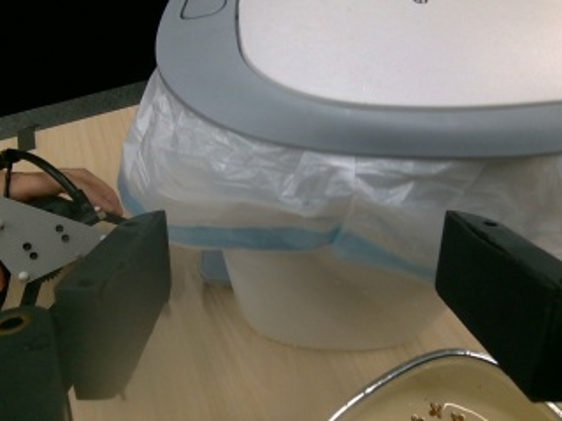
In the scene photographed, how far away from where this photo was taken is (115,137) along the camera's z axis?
496mm

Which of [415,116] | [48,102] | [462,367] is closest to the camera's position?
[415,116]

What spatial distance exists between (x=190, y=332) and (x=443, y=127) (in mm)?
278

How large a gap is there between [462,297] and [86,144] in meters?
0.508

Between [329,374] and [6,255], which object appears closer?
[6,255]

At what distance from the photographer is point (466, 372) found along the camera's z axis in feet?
0.651

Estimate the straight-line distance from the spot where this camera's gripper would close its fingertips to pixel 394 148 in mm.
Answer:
43

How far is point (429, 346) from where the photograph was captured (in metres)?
0.329

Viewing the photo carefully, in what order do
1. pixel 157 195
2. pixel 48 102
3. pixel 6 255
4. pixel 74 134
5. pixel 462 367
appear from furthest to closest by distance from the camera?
pixel 48 102
pixel 74 134
pixel 6 255
pixel 462 367
pixel 157 195

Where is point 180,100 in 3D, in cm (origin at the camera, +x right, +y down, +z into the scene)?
(-3.8, -4.1, 14.2)

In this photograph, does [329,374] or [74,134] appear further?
[74,134]

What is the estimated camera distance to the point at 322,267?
0.203 m

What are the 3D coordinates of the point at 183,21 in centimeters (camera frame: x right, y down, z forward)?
(-4.4, -8.5, 16.9)

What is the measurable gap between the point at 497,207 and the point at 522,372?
0.081 m

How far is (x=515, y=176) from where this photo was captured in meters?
0.133

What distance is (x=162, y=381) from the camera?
30.4cm

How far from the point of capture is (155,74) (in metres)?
0.164

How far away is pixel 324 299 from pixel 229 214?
0.116 meters

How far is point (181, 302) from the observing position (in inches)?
13.65

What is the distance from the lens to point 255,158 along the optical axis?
0.131 meters

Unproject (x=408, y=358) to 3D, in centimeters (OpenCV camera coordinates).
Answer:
(10.7, 12.4, 32.2)

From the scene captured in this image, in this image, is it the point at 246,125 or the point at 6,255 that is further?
the point at 6,255

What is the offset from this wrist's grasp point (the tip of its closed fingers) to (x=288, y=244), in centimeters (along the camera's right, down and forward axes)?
(-0.2, 0.9, 5.7)

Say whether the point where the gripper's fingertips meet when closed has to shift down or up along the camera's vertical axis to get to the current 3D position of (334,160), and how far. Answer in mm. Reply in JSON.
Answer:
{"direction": "up", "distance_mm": 23}

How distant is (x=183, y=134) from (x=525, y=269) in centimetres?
10.9

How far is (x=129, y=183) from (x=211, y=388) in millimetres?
203

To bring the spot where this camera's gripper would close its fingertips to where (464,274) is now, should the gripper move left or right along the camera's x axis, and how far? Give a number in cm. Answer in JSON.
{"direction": "right", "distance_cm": 3.6}
